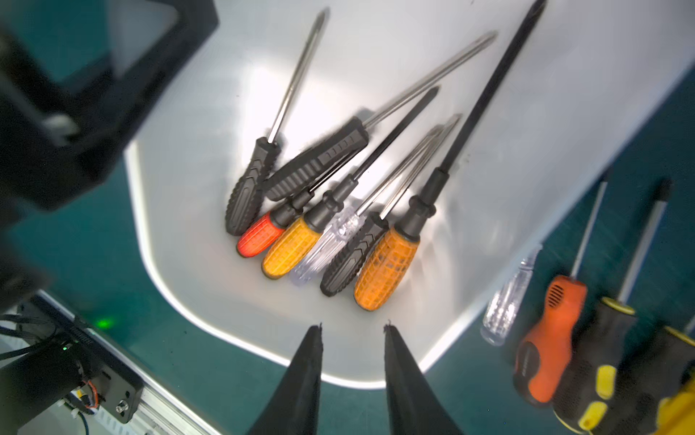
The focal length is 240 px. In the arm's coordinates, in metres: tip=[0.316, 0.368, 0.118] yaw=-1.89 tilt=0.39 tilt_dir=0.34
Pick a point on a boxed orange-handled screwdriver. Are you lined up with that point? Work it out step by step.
Boxed orange-handled screwdriver: at (387, 268)
Going straight down, the gripper lands at: (379, 280)
Offset right in the picture ≈ 0.005 m
Offset up in the picture ≈ 0.008 m
Picture right, in the arm's axes = (cos(yaw), sin(yaw)) = (cos(-1.89), sin(-1.89)) = (-0.314, -0.949)
Picture up, in the arm's axes = (-sin(yaw), cos(yaw)) = (0.949, -0.314)
Move = offset right * picture right + offset up * picture up = 0.005 * (-0.314, -0.949) + 0.008 * (0.949, -0.314) = (0.006, -0.007) m
New position = tip + move = (0.316, 0.368) + (0.006, -0.007) = (0.322, 0.361) m
Length of the move = sqrt(0.006^2 + (-0.007)^2) = 0.009 m
Lined up (within 0.02 m)? 0.009 < 0.02, so yes
